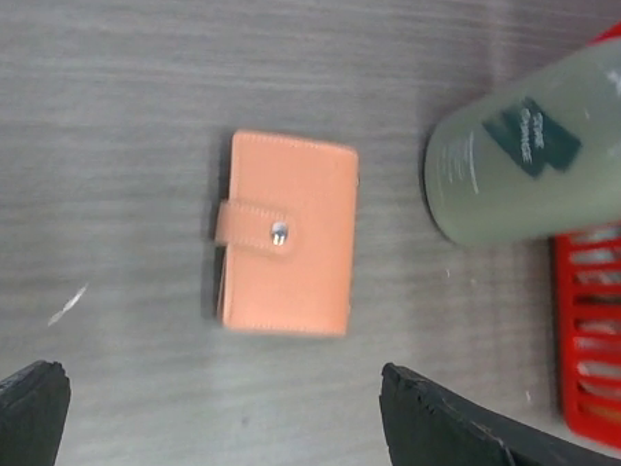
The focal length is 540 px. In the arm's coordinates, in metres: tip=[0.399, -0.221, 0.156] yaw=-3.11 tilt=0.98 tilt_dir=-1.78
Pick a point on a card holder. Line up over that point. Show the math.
Card holder: pixel (286, 215)
Where the gripper would land: (134, 365)
Gap right in the image ≈ 0.076 m
Gap up in the image ≈ 0.079 m
Image right, in the arm's axes = (cos(yaw), sin(yaw)) = (cos(-3.11), sin(-3.11)) = (-1.000, -0.032)
Image up, in the arm's axes = (-sin(yaw), cos(yaw)) = (0.032, -1.000)
Move = gap right · image right + gap up · image up = 0.076 · (-1.000, -0.032) + 0.079 · (0.032, -1.000) = (-0.073, -0.081) m
Target = tip + move = (0.399, -0.221) + (-0.073, -0.081) = (0.326, -0.302) m
Distance to move = √((-0.073)² + (-0.081)²) = 0.109 m
Lined up before moving (within 0.02 m)? 0.109 ≥ 0.02, so no
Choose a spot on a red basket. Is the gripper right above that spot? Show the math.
Red basket: pixel (613, 268)
Where the gripper would land: (134, 365)
Gap right in the image ≈ 0.278 m
Gap up in the image ≈ 0.055 m
Image right, in the arm's axes = (cos(yaw), sin(yaw)) = (cos(-3.11), sin(-3.11)) = (-1.000, -0.032)
Image up, in the arm's axes = (-sin(yaw), cos(yaw)) = (0.032, -1.000)
Move = gap right · image right + gap up · image up = 0.278 · (-1.000, -0.032) + 0.055 · (0.032, -1.000) = (-0.276, -0.064) m
Target = tip + move = (0.399, -0.221) + (-0.276, -0.064) = (0.123, -0.285) m
Distance to move = √((-0.276)² + (-0.064)²) = 0.283 m
Lined up (within 0.02 m)? 0.283 ≥ 0.02, so no
